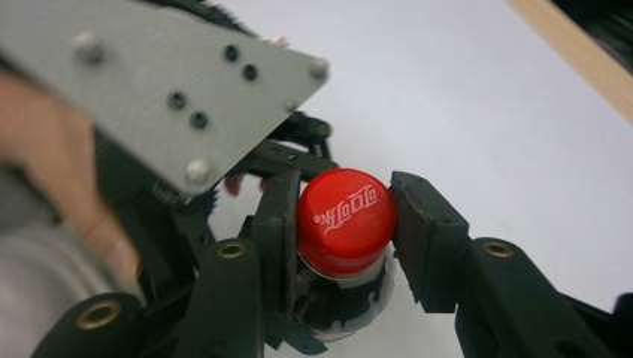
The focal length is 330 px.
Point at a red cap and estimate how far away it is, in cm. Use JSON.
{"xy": [345, 203], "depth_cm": 9.4}
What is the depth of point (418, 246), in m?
0.08
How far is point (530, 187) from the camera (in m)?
0.32
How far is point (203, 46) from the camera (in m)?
0.10
